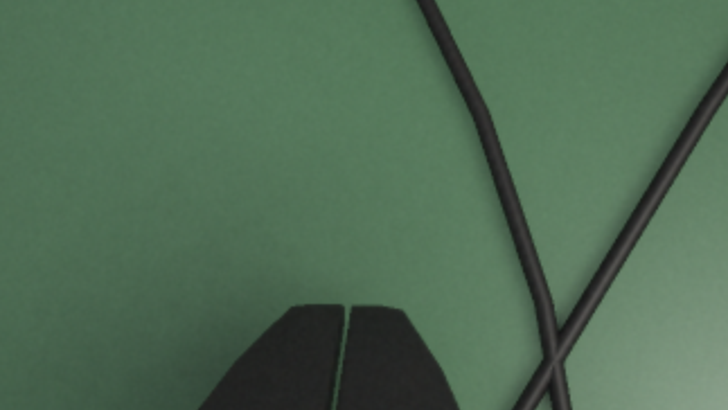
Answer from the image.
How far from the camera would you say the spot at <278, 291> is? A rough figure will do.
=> approx. 0.14 metres
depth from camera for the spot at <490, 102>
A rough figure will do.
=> approx. 0.14 metres
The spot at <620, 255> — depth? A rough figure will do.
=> approx. 0.13 metres
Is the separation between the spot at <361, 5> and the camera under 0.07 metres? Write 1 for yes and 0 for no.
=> 0
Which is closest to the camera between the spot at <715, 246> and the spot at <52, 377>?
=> the spot at <715, 246>
